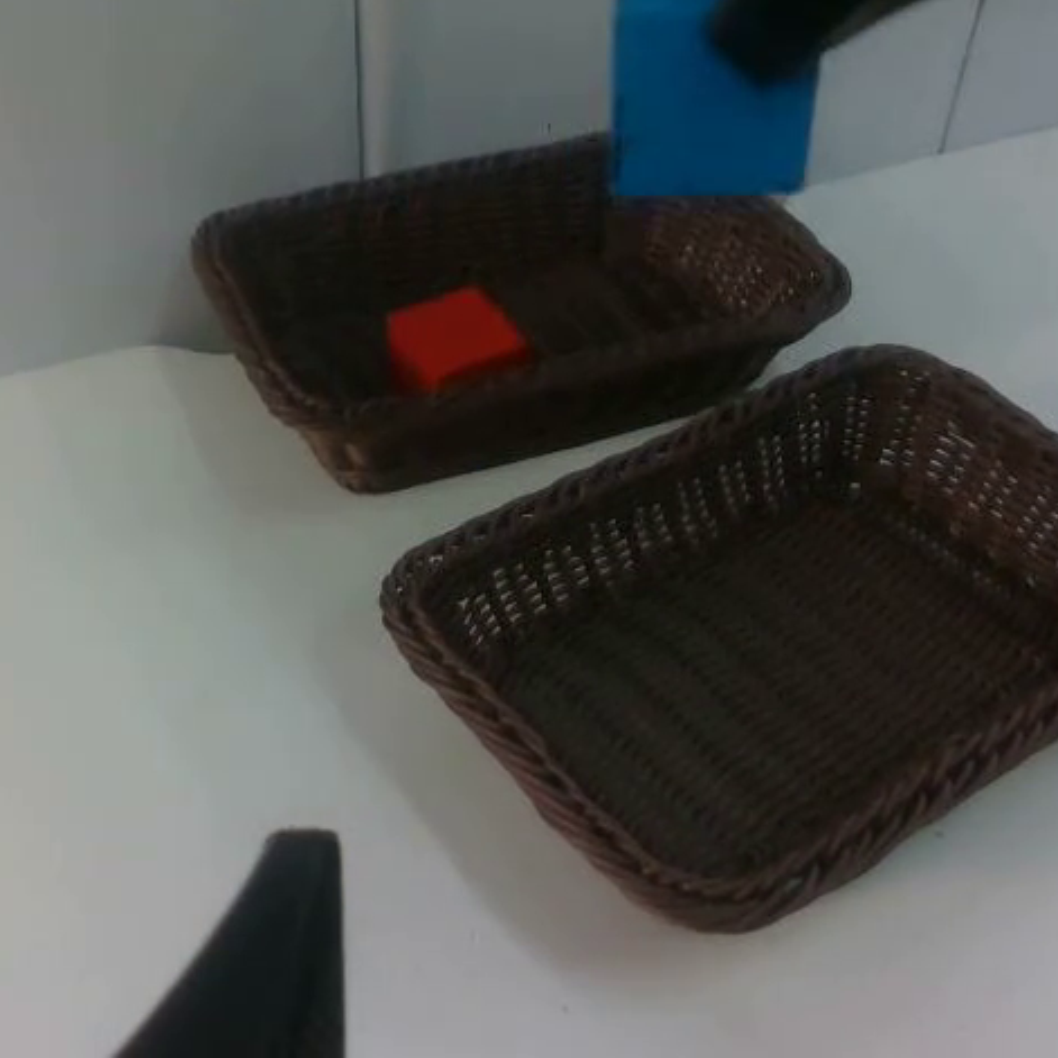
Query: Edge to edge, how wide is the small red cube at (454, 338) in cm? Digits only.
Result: 5.6
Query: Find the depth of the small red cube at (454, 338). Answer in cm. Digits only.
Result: 63.8
